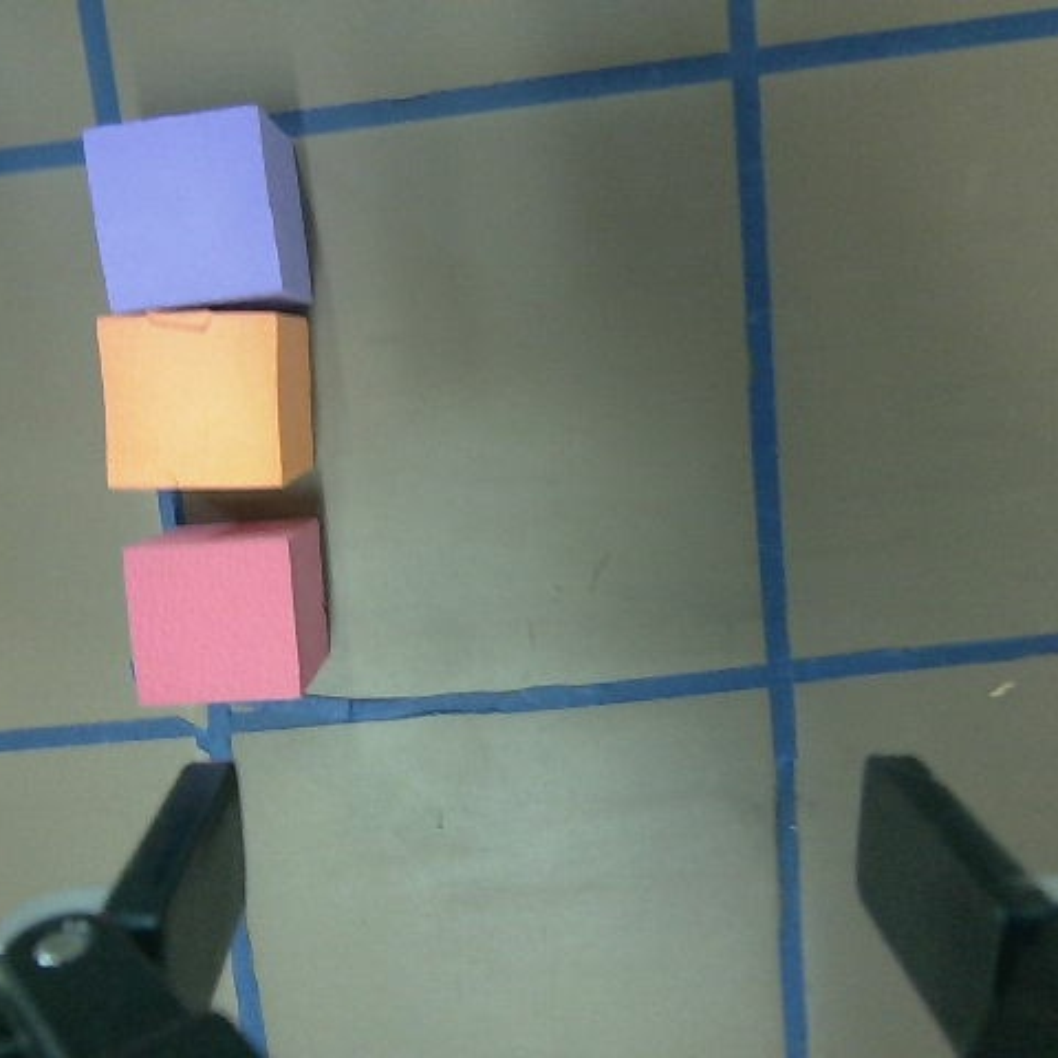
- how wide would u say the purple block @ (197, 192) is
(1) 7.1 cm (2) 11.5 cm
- 1
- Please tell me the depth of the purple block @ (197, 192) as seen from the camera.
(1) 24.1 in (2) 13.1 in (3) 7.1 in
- 2
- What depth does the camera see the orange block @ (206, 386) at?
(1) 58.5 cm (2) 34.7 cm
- 2
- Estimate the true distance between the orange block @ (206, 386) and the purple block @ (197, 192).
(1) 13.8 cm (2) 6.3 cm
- 2
